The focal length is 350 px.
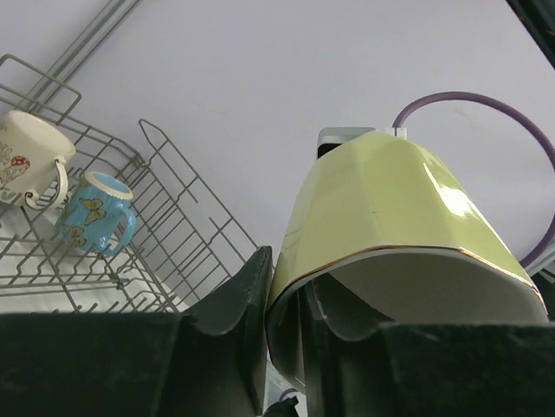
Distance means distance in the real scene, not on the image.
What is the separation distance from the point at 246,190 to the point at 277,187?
7.1 centimetres

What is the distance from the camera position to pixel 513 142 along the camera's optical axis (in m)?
0.744

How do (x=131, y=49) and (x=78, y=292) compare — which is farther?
(x=131, y=49)

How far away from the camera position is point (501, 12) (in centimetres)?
68.6

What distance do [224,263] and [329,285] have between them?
76.1 centimetres

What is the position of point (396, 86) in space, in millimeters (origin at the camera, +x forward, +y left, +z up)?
(727, -252, 257)

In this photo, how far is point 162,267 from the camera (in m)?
0.787

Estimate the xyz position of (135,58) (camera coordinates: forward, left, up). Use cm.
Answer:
(73.3, 30.1, 31.8)

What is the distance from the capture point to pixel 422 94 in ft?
2.390

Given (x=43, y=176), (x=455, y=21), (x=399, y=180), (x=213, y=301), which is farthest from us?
(x=455, y=21)

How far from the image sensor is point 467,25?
0.693 meters

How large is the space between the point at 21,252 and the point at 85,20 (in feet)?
1.520

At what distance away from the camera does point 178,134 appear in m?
0.767

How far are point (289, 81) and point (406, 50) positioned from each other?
25.0cm

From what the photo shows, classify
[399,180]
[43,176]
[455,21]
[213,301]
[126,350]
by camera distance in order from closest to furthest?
[126,350] → [213,301] → [399,180] → [43,176] → [455,21]

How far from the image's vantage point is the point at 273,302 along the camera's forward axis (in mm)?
106

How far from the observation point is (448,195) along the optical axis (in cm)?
11.6

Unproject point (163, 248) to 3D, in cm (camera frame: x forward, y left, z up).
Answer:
(79.1, 25.8, -9.1)

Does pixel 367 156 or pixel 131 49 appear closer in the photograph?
pixel 367 156

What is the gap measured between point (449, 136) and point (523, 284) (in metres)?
0.733

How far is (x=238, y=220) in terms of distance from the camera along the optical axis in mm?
805

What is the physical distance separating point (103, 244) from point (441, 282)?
577 mm
